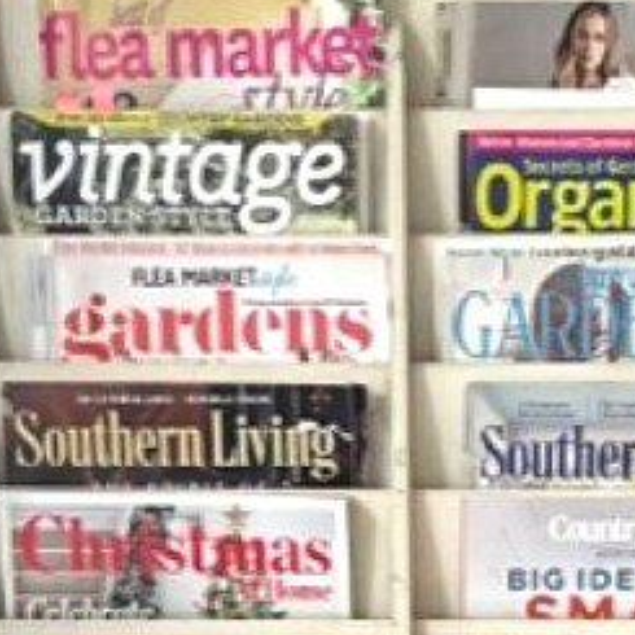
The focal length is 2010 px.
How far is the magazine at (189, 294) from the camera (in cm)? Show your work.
Endpoints: (0, 301), (390, 304)
Physical size ~ 26.2 cm
Apparent size = sqrt((390 - 0)**2 + (304 - 301)**2) = 390 px
Depth = focal length * physical size / apparent size = 2010 * 26.2 / 390 = 135.0 cm
